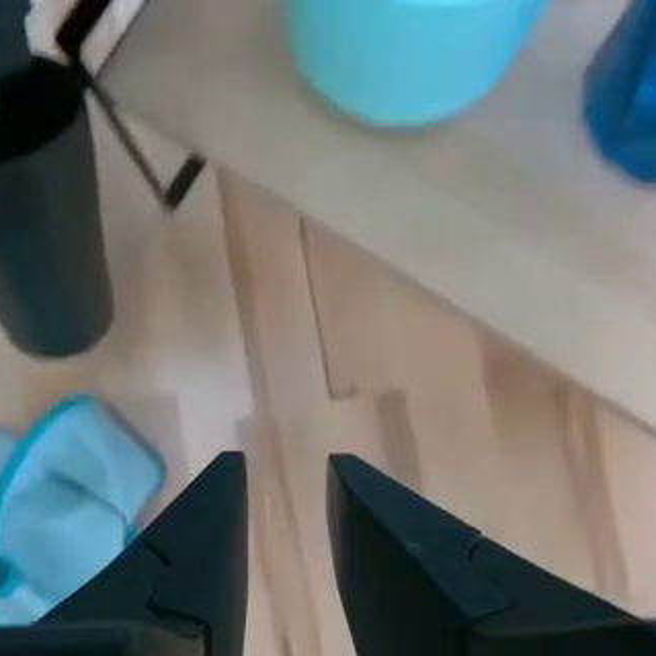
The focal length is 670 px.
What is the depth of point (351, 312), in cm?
39.0
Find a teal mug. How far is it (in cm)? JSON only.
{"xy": [402, 58], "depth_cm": 19.1}
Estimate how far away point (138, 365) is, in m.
0.400
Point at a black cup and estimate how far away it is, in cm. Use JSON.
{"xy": [7, 181], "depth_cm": 24.4}
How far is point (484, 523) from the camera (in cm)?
37.5
